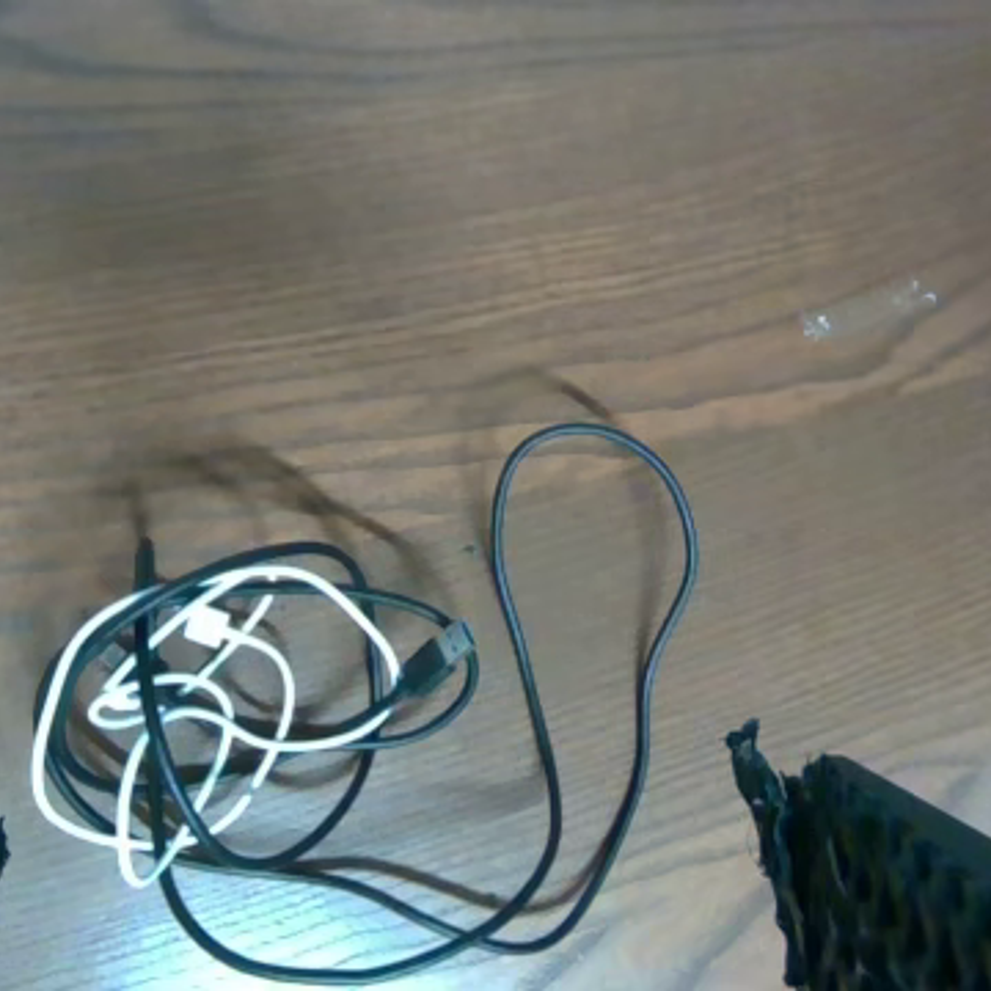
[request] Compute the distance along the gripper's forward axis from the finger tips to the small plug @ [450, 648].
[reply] Something like 0.183 meters.
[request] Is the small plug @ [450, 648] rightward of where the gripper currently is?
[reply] Yes
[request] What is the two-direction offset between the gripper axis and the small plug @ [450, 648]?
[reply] The gripper should go 0.020 meters to the right and 0.110 meters down.
